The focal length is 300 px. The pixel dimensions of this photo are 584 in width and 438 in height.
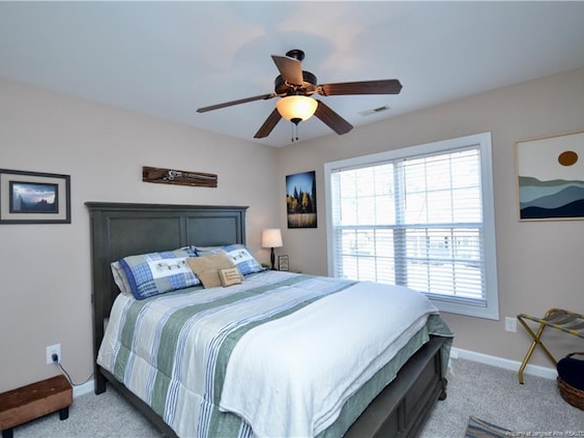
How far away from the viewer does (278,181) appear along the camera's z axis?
4543 mm

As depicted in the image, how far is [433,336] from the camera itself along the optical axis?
236cm

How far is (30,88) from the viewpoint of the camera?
233 cm

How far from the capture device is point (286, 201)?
4.46 meters

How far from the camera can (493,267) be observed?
9.25 feet

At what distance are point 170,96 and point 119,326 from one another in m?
1.98

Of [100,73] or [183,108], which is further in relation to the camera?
[183,108]

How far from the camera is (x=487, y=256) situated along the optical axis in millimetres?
2847

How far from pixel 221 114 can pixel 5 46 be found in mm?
1662

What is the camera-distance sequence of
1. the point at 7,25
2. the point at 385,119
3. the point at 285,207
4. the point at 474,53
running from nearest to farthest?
1. the point at 7,25
2. the point at 474,53
3. the point at 385,119
4. the point at 285,207

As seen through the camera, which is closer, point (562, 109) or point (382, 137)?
point (562, 109)

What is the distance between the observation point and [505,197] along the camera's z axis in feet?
9.06

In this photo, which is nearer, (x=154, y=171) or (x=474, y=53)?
(x=474, y=53)

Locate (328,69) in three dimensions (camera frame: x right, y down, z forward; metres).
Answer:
(0.28, -1.13, 2.26)

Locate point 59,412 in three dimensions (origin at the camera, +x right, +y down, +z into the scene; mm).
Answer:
(-1708, 1421, 2151)

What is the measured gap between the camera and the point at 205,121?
331cm

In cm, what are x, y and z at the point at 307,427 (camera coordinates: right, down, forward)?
(6, 80, 114)

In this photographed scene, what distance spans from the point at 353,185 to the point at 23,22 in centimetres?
322

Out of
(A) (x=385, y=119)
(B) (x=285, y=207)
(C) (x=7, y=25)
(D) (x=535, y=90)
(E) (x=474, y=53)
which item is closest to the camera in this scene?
(C) (x=7, y=25)

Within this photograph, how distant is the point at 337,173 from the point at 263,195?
43.3 inches

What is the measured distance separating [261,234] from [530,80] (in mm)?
3296

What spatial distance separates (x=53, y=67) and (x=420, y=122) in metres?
3.29

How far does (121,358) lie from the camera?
218cm
